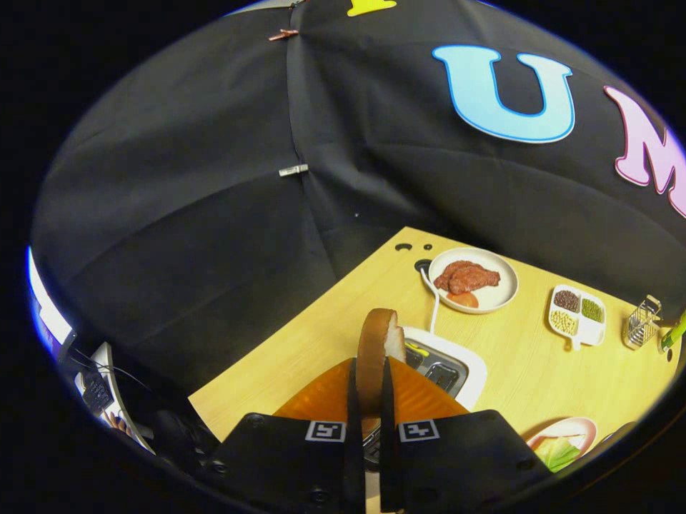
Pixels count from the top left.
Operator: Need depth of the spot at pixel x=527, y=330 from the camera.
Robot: roughly 31.1 cm
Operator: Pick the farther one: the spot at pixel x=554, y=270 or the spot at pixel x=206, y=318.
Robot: the spot at pixel x=206, y=318
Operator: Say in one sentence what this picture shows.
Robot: A gripper holds a slice of bread over a toaster on a wooden table with several dishes of food on it.
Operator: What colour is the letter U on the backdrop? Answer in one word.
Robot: Blue
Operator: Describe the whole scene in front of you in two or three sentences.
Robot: Your gripper is holding a slice of bread above a white toaster on a light wooden table. Around it are a plate of reddish-brown, meat-like food, a divided white dish with small pieces in different colours, a metal grater-like object and a dish with something green in it. Behind the table hangs a black cloth backdrop with large colourful letters on it.
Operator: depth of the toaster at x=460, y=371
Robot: roughly 16.2 cm
